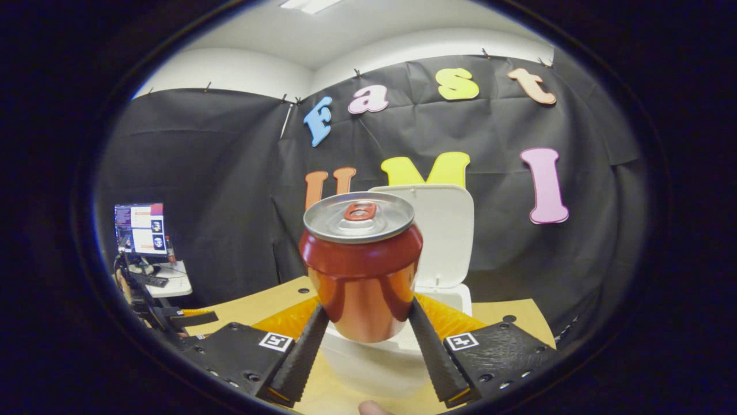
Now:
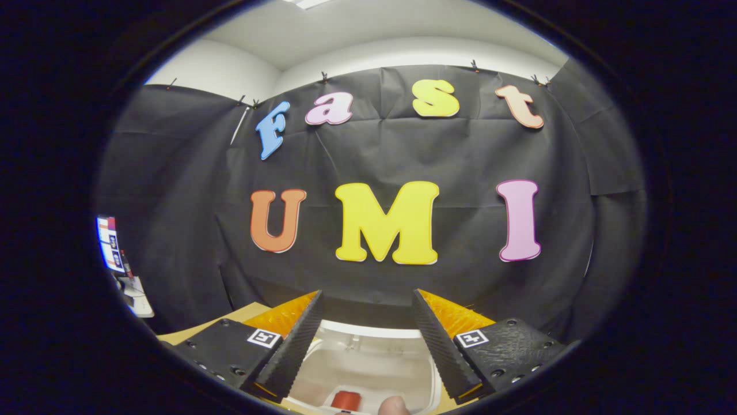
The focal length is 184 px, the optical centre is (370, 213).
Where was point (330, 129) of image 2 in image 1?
[371, 116]
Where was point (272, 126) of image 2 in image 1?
[319, 118]
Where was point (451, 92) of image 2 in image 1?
[470, 78]
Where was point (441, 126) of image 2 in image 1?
[466, 107]
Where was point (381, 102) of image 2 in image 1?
[411, 91]
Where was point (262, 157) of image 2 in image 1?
[313, 144]
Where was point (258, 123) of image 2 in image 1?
[305, 116]
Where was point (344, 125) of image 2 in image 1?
[383, 112]
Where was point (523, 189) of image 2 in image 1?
[544, 155]
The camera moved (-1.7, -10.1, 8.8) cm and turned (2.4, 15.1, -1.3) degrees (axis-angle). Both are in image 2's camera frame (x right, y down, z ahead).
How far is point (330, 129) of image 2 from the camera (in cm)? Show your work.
Match in image 1: (371, 116)
Lens distortion: too large to triangulate
Depth ≈ 68.5 cm
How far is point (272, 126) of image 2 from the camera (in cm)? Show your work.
Match in image 1: (319, 118)
Lens distortion: too large to triangulate
Depth ≈ 77.3 cm
